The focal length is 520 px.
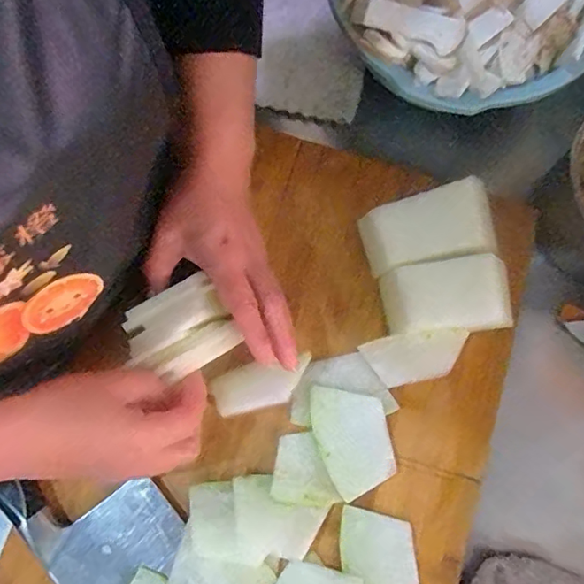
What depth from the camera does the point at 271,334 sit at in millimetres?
340

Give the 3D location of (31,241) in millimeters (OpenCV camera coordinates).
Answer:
(-111, -22, 223)

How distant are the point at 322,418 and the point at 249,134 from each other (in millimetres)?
213

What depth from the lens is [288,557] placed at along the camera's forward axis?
0.36m

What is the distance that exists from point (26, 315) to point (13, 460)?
78 mm

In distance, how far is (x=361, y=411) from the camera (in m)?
0.38

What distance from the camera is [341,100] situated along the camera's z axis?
17.92 inches

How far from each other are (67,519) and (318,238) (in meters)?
0.28

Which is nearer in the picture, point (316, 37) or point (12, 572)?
point (12, 572)

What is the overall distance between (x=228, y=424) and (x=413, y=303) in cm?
16.4

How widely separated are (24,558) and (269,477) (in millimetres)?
180

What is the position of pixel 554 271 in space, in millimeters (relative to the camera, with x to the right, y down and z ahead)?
(220, -17, 439)

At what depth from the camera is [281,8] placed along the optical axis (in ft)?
1.53

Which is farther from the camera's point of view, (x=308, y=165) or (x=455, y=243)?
(x=308, y=165)

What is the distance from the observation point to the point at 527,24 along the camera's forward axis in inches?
14.22

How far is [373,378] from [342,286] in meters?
0.07

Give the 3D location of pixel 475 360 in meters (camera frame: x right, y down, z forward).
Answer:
(0.136, 0.051, 0.388)

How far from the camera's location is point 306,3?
472mm

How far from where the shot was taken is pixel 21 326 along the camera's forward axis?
0.952 ft

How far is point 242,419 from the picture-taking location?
1.290 feet

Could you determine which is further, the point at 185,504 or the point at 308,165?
the point at 308,165
